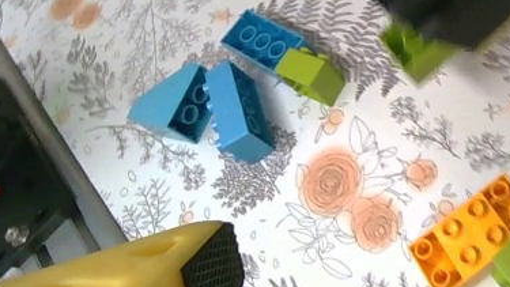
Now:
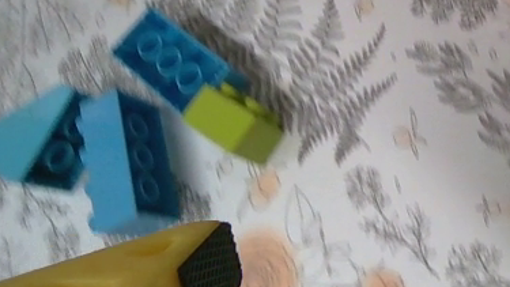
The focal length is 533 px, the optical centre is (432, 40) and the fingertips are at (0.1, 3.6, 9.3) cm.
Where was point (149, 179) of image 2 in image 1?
[253, 120]
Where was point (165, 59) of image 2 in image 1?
[259, 41]
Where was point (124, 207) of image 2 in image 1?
[240, 130]
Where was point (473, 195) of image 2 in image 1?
[481, 102]
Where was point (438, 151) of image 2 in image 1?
[454, 78]
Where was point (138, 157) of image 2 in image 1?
[245, 105]
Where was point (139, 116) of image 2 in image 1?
[243, 82]
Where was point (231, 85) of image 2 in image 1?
[306, 47]
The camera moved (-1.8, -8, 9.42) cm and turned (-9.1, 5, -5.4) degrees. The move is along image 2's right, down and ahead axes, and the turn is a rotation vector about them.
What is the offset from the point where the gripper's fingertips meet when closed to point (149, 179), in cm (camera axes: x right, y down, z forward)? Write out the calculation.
Match in image 1: (253, 120)
Lens distortion: small
Corrected for the turn = (253, 120) rotated by (9.1, -5, 5.4) degrees = (198, 16)
Parallax in y = 16 - 179 = -163 px
Pixels from centre = 16 - 40 = -24 px
Depth = (focal length · move down - pixels from centre · move ahead) / parallax = (533 · (-8) - (-24) · 9.42) / (-163) = (-4264 - (-226.08)) / (-163) = -4037.92 / (-163) = 24.8 cm
Right of the camera ≈ -13.4 cm
Down from the camera ≈ 6.5 cm
Offset = (right, down, depth) - fingertips = (-13.4, 6.5, 24.8) - (0.1, 3.6, 9.3) = (-13.5, 2.9, 15.5) cm
Would the fingertips close on that exact spot? no
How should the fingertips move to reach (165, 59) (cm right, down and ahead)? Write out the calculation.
Match in image 1: (259, 41)
Lens distortion: small
Corrected for the turn = (259, 41) rotated by (9.1, -5, 5.4) degrees = (208, -65)
Parallax in y = -65 - 59 = -124 px
Pixels from centre = -65 - 40 = -105 px
Depth = (focal length · move down - pixels from centre · move ahead) / parallax = (533 · (-8) - (-105) · 9.42) / (-124) = (-4264 - (-989.1)) / (-124) = -3274.9 / (-124) = 26.4 cm
Right of the camera ≈ -13.4 cm
Down from the camera ≈ 0.9 cm
Offset = (right, down, depth) - fingertips = (-13.4, 0.9, 26.4) - (0.1, 3.6, 9.3) = (-13.5, -2.7, 17.1) cm
Would the fingertips close on that exact spot? no
